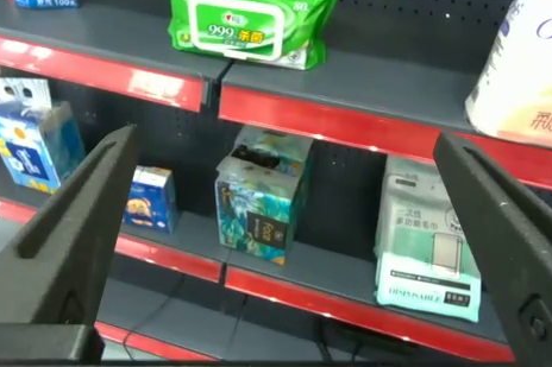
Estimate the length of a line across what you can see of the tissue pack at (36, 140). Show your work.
Physical size ~ 15.0 cm
Edges: (3, 158), (74, 122)
Size in pixels = sqrt((74 - 3)**2 + (158 - 122)**2) = 80 px
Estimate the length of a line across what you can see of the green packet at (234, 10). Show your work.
Physical size ~ 18.0 cm
Edges: (172, 2), (324, 23)
Size in pixels = sqrt((324 - 172)**2 + (23 - 2)**2) = 153 px
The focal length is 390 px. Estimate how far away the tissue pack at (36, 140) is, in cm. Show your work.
Distance = focal length * physical size / size in pixels = 390 * 15.0 / 80 = 73.1 cm
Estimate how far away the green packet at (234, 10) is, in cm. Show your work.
Distance = focal length * physical size / size in pixels = 390 * 18.0 / 153 = 45.9 cm
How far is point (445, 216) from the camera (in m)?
0.693
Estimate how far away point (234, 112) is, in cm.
46.1
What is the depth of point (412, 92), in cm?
46.8
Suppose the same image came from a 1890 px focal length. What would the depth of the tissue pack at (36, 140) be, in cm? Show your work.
Distance = focal length * physical size / size in pixels = 1890 * 15.0 / 80 = 354.4 cm
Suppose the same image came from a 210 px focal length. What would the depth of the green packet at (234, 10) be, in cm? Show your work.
Distance = focal length * physical size / size in pixels = 210 * 18.0 / 153 = 24.7 cm
